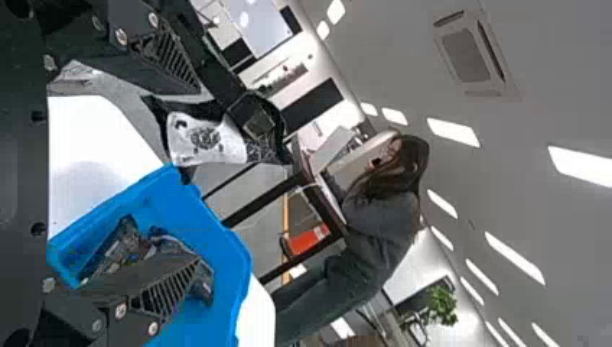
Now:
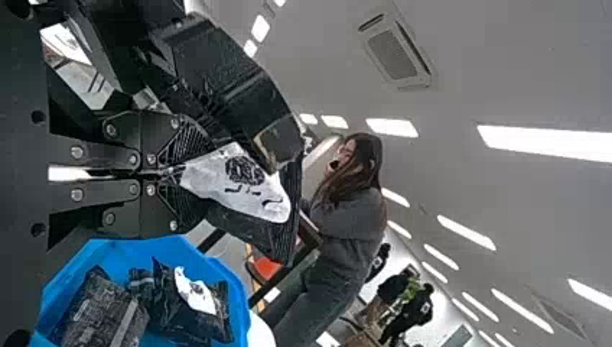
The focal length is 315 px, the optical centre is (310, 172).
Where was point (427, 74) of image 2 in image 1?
[502, 81]
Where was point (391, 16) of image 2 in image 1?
[473, 14]
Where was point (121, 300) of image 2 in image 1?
[143, 246]
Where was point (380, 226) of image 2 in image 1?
[409, 232]
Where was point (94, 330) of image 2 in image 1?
[119, 266]
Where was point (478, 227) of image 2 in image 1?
[529, 255]
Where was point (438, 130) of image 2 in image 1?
[502, 144]
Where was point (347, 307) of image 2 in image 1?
[361, 303]
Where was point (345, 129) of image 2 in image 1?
[404, 125]
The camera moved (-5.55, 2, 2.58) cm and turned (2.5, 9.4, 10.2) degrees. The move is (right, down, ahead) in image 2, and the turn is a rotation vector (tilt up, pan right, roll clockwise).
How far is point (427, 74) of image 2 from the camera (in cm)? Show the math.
Same point in image 1: (502, 81)
Lens distortion: small
Corrected for the turn = (502, 81) rotated by (-2.5, -9.4, -10.2) degrees = (420, 77)
Disparity in x = 420 - 427 = -7 px, too small to triangulate
Depth ≈ 306.6 cm
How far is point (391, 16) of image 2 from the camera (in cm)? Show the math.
Same point in image 1: (473, 14)
Lens distortion: small
Corrected for the turn = (473, 14) rotated by (-2.5, -9.4, -10.2) degrees = (384, 20)
Disparity in x = 384 - 391 = -7 px, too small to triangulate
Depth ≈ 288.6 cm
